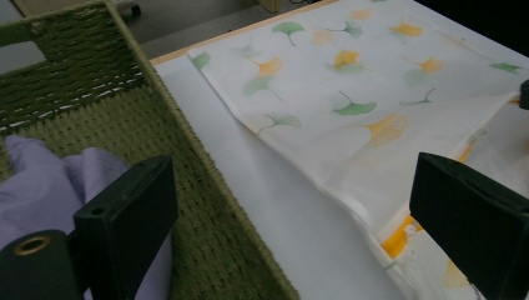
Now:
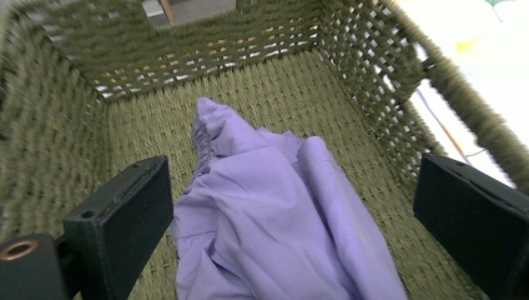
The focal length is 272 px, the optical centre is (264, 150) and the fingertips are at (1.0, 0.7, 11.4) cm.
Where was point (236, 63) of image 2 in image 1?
[71, 105]
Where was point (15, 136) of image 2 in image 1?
out of view
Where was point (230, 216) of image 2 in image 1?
out of view
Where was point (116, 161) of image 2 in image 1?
out of view
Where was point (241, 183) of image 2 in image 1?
[15, 194]
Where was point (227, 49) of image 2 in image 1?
[55, 94]
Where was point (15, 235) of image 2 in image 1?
out of view
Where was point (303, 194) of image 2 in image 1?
[64, 191]
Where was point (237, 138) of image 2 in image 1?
[27, 161]
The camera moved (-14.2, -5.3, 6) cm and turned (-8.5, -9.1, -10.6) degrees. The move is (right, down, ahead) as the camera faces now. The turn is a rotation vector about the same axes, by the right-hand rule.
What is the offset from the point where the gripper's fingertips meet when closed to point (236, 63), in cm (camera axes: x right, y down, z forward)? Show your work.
In image 1: (71, 105)
Lens distortion: small
Without the rotation = (71, 105) rotated by (8.5, 9.1, 10.6) degrees = (137, 39)
Shift in x = 137 - 236 = -99 px
Pixels from centre = 137 - 264 = -127 px
Depth = (focal length * move right - pixels from centre * move ahead) / shift = (272 * (-14.2) - (-127) * 6) / (-99) = (-3862.4 - (-762)) / (-99) = -3100.4 / (-99) = 31.3 cm
Right of the camera = (x - centre x) * depth / focal length = (236 - 264) * 31.3 / 272 = -3.2 cm
Down from the camera = (y - centre y) * depth / focal length = (63 - 150) * 31.3 / 272 = -10.0 cm
Offset = (right, down, depth) - fingertips = (-3.2, -10.0, 31.3) - (1.0, 0.7, 11.4) = (-4.2, -10.7, 19.9) cm
Between the fingers? no
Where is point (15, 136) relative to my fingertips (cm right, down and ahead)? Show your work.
In image 1: out of view, so can't triangulate
Estimated depth ≈ 16.2 cm
Right of the camera ≈ -15.0 cm
Down from the camera ≈ -0.8 cm
Offset = (right, down, depth) - fingertips = (-15.0, -0.8, 16.2) - (1.0, 0.7, 11.4) = (-16.0, -1.5, 4.8) cm
Between the fingers? no
